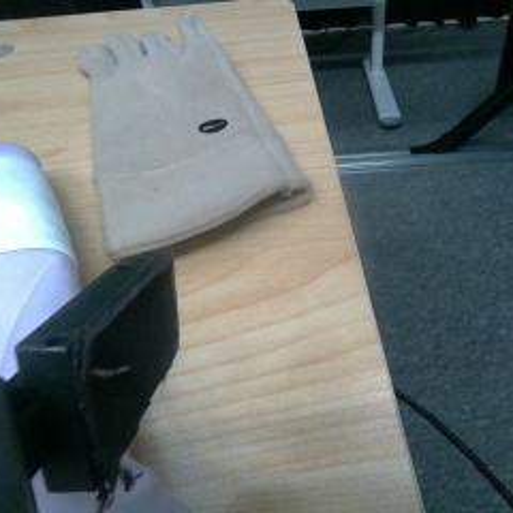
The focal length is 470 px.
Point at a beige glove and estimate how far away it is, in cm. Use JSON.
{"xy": [191, 154], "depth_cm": 21.3}
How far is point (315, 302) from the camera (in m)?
0.16
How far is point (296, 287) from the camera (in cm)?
16.7
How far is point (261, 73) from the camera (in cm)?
30.5
